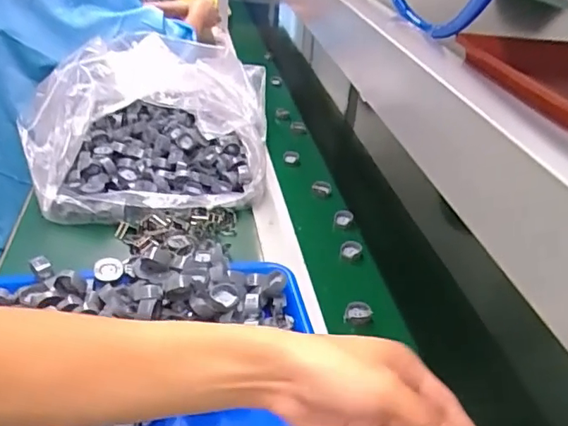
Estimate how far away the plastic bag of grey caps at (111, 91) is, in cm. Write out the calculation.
Opposite edges: (18, 129), (267, 129)
Physical size ≈ 37.1 cm
Size in pixels = 267 - 18 = 249 px
Focal length ≈ 530 px
Depth = focal length × physical size / size in pixels = 530 × 37.1 / 249 = 79.0 cm
